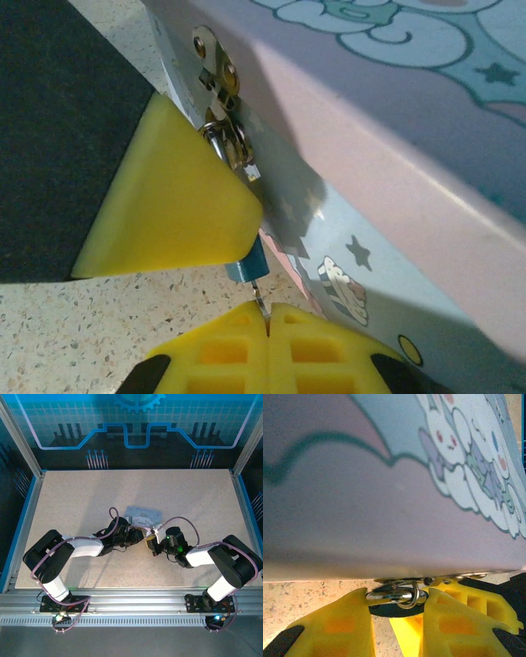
the spot at 62,297 distance from lens	16.6 centimeters
the spot at 66,18 z-depth	4.9 centimeters
the spot at 88,294 to the spot at 96,365 straight line	3.7 centimeters
the spot at 88,294 z distance from camera	16.3 centimeters
the spot at 62,297 to the spot at 385,363 dist	16.7 centimeters
the spot at 385,363 observed depth	6.0 centimeters
